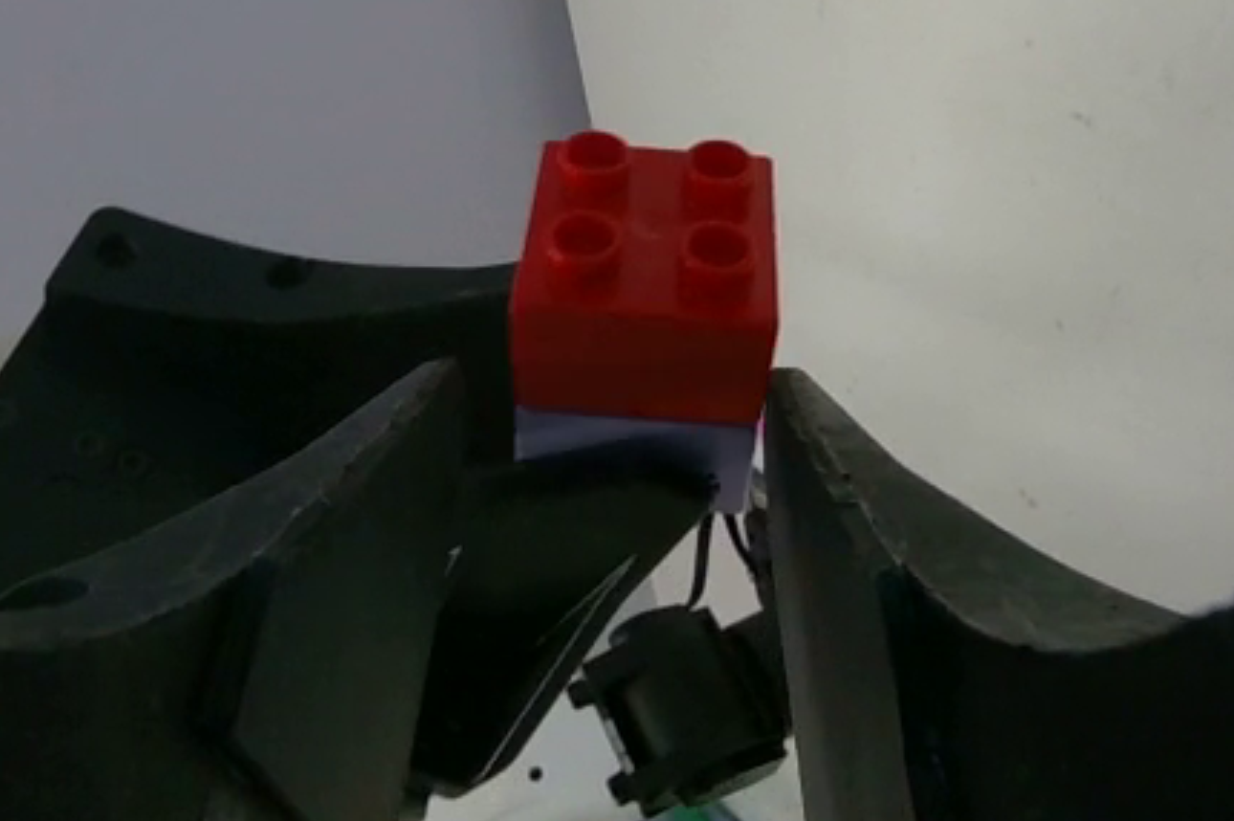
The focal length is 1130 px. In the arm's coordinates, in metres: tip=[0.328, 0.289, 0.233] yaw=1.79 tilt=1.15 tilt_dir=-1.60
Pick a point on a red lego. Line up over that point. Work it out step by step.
Red lego: pixel (644, 314)
Going straight down, the gripper lands at: (611, 389)
Error right in the image ~ 0.011 m
Error up in the image ~ 0.020 m
Image right, in the arm's axes = (cos(yaw), sin(yaw)) = (cos(1.79), sin(1.79)) = (-0.217, 0.976)
Image up, in the arm's axes = (-sin(yaw), cos(yaw)) = (-0.976, -0.217)
Move = error right * image right + error up * image up = 0.011 * (-0.217, 0.976) + 0.020 * (-0.976, -0.217) = (-0.022, 0.006) m
New position = tip + move = (0.328, 0.289) + (-0.022, 0.006) = (0.306, 0.295) m
Length of the move = sqrt((-0.022)**2 + 0.006**2) = 0.023 m
Lined up before moving (within 0.02 m)? 0.023 >= 0.02, so no
